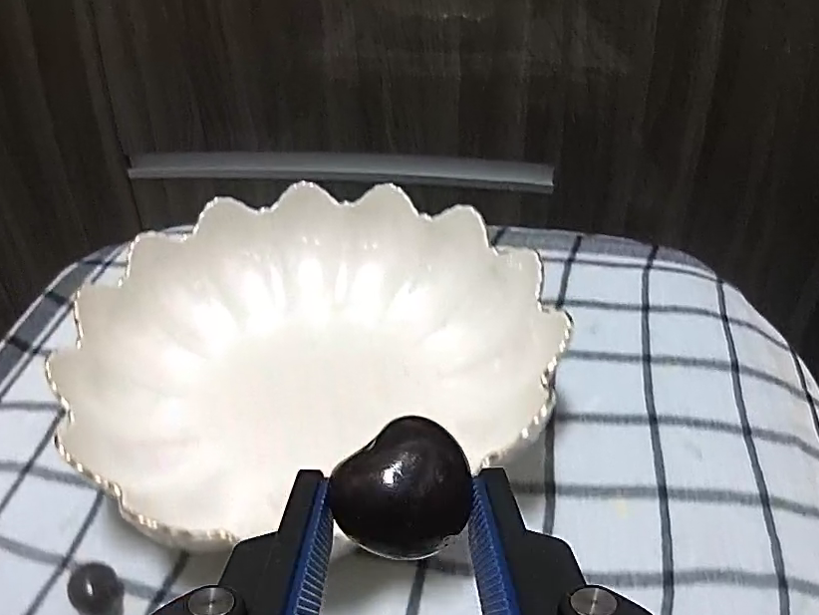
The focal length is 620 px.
Edge to edge, how wide is the small dark plum-like fruit at (400, 496)?
28 mm
which of the small dark plum-like fruit at (400, 496) and the cloth does the camera see from farther away
the cloth
